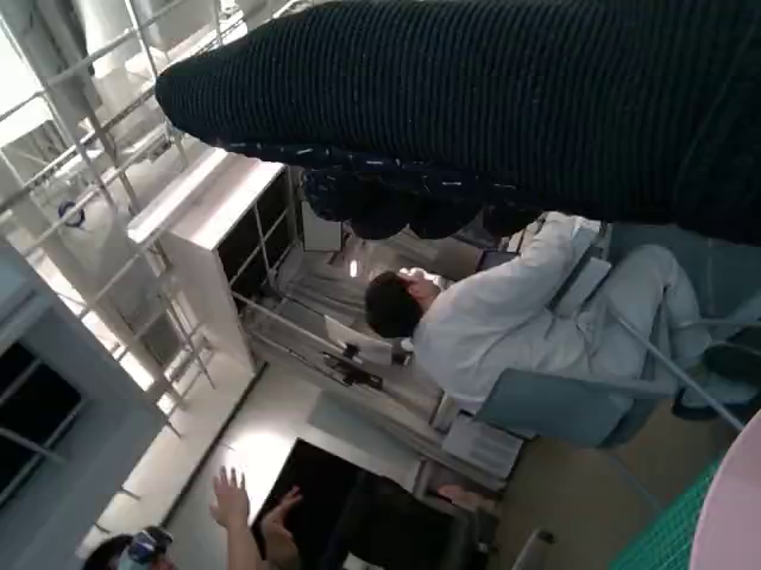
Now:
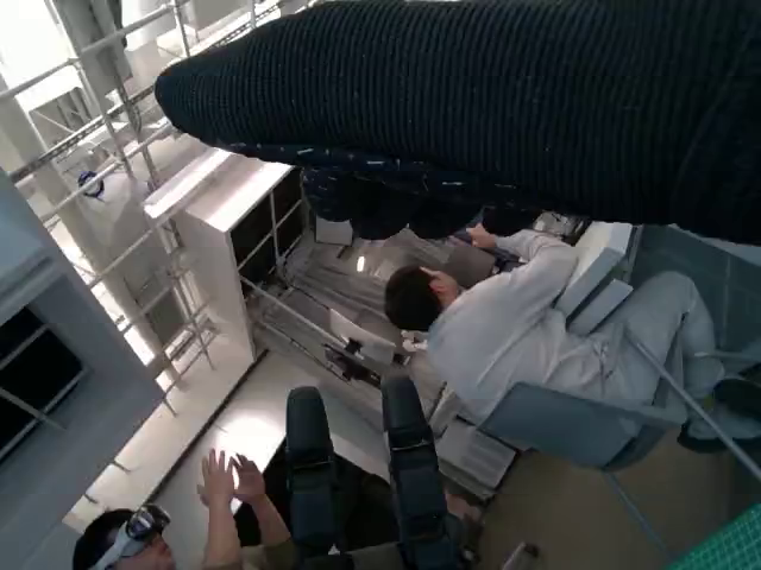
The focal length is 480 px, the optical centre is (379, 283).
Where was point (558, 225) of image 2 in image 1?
hidden
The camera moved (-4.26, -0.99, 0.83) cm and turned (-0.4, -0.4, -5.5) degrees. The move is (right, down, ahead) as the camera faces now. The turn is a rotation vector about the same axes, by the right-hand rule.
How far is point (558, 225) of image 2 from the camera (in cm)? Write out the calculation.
Same point in image 1: hidden, so can't triangulate
Depth by eye ≈ 192.2 cm
